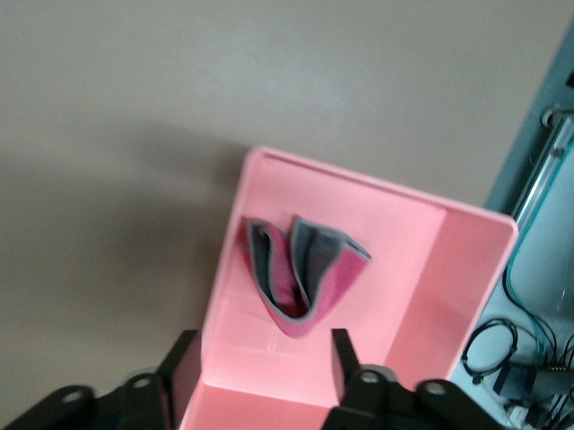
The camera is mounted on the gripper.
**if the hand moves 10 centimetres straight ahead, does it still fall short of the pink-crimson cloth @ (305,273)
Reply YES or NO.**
YES

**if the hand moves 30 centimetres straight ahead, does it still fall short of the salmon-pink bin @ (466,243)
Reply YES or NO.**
NO

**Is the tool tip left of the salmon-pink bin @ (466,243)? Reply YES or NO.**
YES

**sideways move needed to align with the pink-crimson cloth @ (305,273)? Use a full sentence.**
The lateral move that lines the hand up with the pink-crimson cloth @ (305,273) is 0.030 metres right.

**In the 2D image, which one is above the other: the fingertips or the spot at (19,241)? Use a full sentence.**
In the 2D image, the spot at (19,241) is above the fingertips.

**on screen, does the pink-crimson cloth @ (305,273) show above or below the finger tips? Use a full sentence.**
The pink-crimson cloth @ (305,273) appears above the finger tips in the photo.

